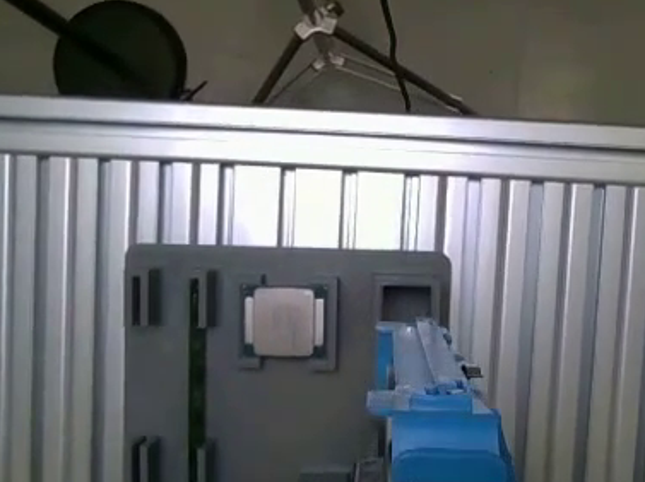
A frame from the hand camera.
The chip at (x=288, y=320) and the spot at (x=274, y=436): distance? Give it in centimeters. Leave out the unit. -> 7.9
The spot at (x=522, y=65) and the spot at (x=618, y=217): distance? Give it in centimeters. Leave out the unit. -> 91.4
The spot at (x=426, y=55) and the spot at (x=252, y=344): distance? Give it in centimeters. Leave out the unit. -> 97.7
The spot at (x=213, y=217) and the spot at (x=337, y=176): distance? Give it in centimeters. Leave out the unit. -> 8.5
Who's closer to the camera, the spot at (x=252, y=344) or the spot at (x=522, y=65)? -> spot at (x=252, y=344)
how far away is the chip at (x=288, y=320) from the camera in this shot
Give it in centimeters. Leave out the unit. -> 41.4
What's the distance from my viewpoint to the spot at (x=274, y=436)? Give it in centimeters. Leave out the unit. -> 43.0
Which of the spot at (x=426, y=55) and the spot at (x=618, y=217) is at the greater distance from the camera? -> spot at (x=426, y=55)
